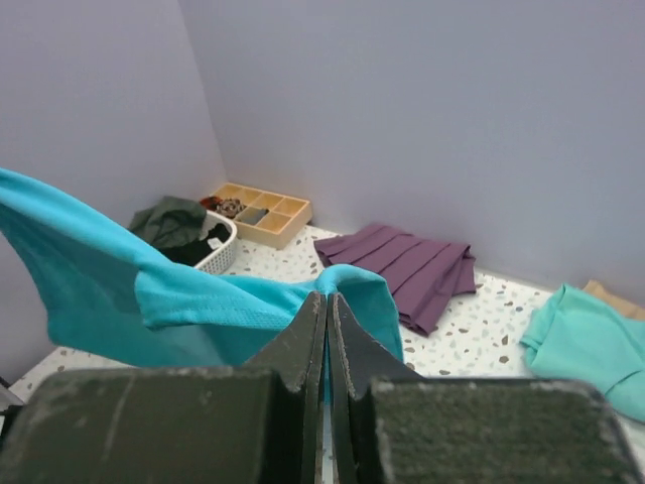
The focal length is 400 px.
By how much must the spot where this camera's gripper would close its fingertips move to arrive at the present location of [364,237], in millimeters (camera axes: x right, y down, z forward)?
(84, -44, 829)

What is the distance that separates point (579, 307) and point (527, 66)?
0.445 m

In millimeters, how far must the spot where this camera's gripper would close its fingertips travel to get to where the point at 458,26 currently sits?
682

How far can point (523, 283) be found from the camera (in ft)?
2.907

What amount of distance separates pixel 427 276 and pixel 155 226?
0.679 meters

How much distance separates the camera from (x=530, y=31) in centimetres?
61.6

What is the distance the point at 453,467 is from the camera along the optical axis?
2.9 cm

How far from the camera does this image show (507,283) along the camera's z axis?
874 millimetres

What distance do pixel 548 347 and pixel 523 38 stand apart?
510mm

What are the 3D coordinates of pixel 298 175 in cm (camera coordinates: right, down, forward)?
(-8.5, -19.4, 106.9)

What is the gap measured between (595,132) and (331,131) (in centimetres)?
52.4

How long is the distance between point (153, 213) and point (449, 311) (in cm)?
75.8

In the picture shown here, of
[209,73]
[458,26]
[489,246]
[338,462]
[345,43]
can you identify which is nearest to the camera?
[338,462]

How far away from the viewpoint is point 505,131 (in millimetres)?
726

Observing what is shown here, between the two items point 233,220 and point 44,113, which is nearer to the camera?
point 44,113

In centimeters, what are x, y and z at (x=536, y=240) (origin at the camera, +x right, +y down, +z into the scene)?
(43.1, -1.6, 82.5)

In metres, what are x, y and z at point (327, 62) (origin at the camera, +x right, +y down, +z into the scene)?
(-0.007, -0.389, 0.825)

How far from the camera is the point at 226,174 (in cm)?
123.0

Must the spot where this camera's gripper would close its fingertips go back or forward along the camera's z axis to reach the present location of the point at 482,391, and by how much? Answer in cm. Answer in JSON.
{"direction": "back", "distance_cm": 11.7}

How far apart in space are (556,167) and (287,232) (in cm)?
62.3

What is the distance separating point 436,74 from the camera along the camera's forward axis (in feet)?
2.389

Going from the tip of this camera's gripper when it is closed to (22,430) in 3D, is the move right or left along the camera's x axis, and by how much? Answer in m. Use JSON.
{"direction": "left", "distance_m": 0.023}

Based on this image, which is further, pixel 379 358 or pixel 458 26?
pixel 458 26

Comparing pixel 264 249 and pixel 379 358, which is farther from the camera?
pixel 264 249

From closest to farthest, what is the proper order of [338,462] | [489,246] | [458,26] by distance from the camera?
1. [338,462]
2. [458,26]
3. [489,246]

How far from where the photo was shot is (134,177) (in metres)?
0.963

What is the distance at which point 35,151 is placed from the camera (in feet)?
2.515
